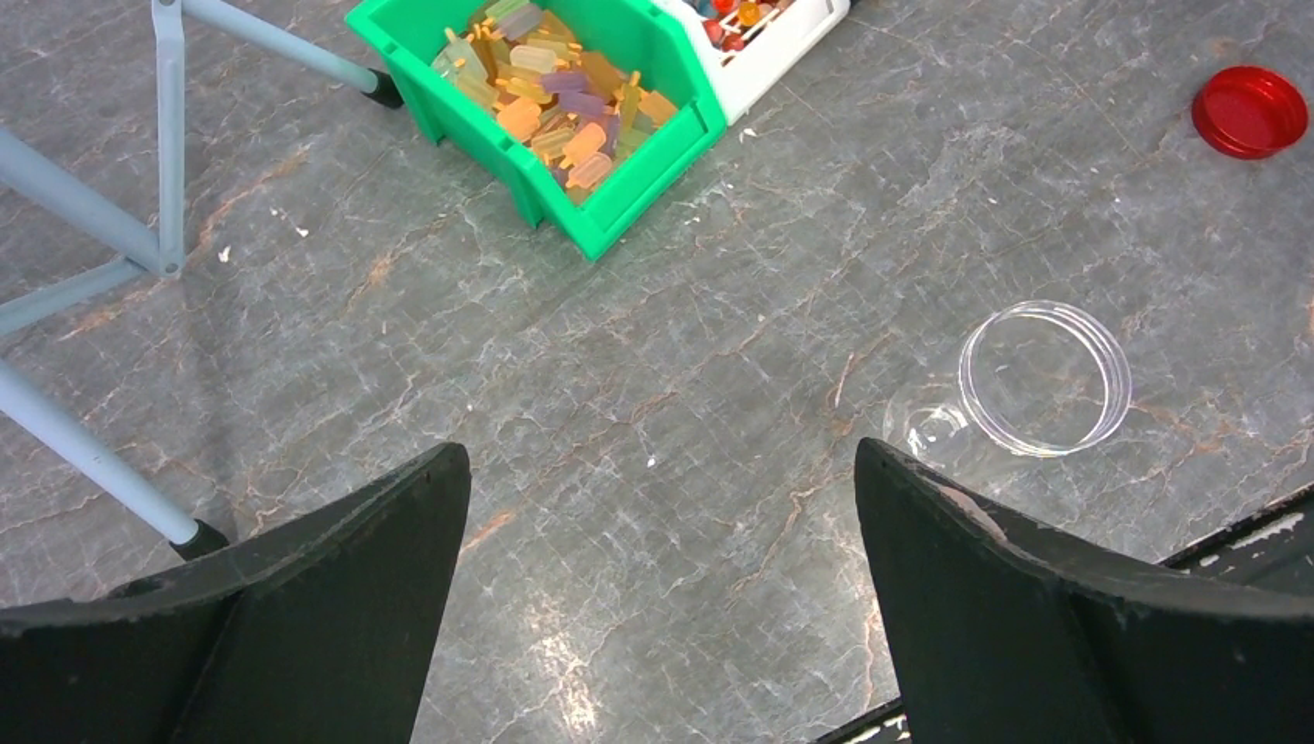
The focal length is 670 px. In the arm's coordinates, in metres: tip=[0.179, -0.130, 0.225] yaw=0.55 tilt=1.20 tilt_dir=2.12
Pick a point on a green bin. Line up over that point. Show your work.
Green bin: pixel (417, 39)
Where the gripper would land: (664, 538)
Gap right in the image ≈ -0.143 m
Gap up in the image ≈ 0.280 m
Image right, in the arm's axes = (cos(yaw), sin(yaw)) = (cos(0.55), sin(0.55)) = (0.853, 0.523)
Image up, in the arm's axes = (-sin(yaw), cos(yaw)) = (-0.523, 0.853)
Move = gap right × image right + gap up × image up = -0.143 × (0.853, 0.523) + 0.280 × (-0.523, 0.853) = (-0.268, 0.164) m
Target = tip + move = (0.179, -0.130) + (-0.268, 0.164) = (-0.089, 0.034) m
Distance to move = √((-0.268)² + 0.164²) = 0.314 m
Lined up to begin with (within 0.02 m)? 0.314 ≥ 0.02, so no
